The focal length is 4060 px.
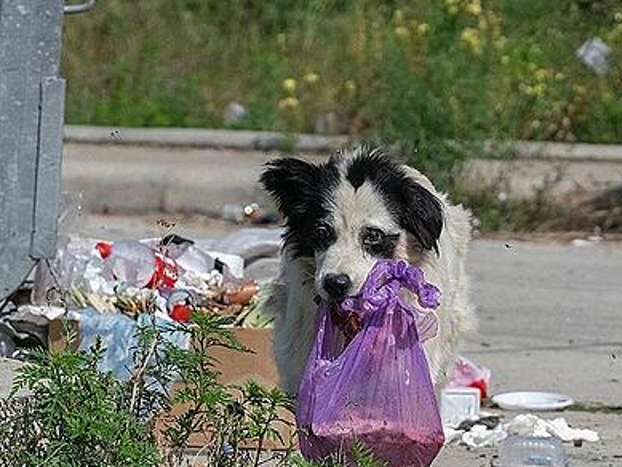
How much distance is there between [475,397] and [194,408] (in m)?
5.00

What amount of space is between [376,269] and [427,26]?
15.3m

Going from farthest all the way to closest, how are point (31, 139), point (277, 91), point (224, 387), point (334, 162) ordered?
point (277, 91) > point (31, 139) > point (334, 162) > point (224, 387)

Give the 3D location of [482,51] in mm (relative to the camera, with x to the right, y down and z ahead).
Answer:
(1034, -1097, 24583)

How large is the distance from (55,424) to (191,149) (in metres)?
16.4

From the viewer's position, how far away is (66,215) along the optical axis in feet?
48.8

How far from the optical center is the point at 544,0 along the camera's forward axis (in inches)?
1088

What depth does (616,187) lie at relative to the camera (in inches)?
899

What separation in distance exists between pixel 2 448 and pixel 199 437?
283 centimetres

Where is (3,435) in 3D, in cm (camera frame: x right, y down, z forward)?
(-66, 43, 871)

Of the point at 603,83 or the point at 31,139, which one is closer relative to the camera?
the point at 31,139

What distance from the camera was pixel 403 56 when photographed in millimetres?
24123

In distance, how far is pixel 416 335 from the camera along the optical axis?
10.1 metres

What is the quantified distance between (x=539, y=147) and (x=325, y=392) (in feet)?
45.1

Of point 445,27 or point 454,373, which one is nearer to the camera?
point 454,373

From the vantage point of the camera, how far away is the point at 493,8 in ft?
89.3

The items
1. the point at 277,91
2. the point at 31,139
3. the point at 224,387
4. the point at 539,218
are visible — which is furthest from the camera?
the point at 277,91

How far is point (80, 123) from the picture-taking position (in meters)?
27.6

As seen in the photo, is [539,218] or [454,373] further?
[539,218]

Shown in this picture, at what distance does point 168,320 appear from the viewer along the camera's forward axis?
41.7ft

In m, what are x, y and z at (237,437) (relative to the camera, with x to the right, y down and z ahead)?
(-0.16, 0.44, 8.86)

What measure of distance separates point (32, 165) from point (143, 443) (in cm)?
449

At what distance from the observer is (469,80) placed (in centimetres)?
2275
